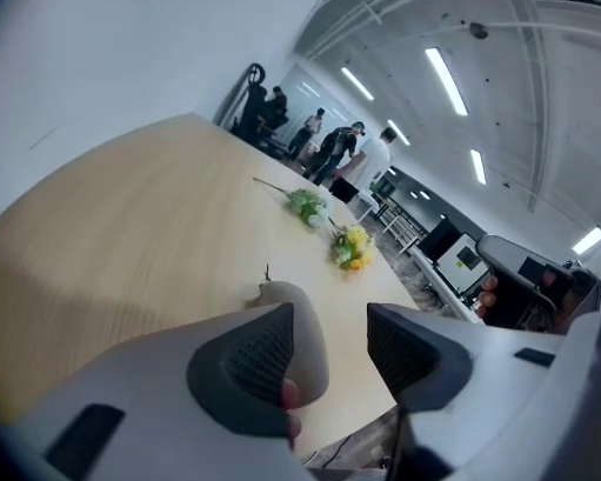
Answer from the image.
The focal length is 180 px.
From where the picture was taken, the spot at (431, 84) is about two hundred twenty-one centimetres away.
The range from the camera to the spot at (411, 199) is four hundred fifty-six centimetres.
From the viewpoint of this photo, the spot at (403, 225) is four hundred sixty-two centimetres away.
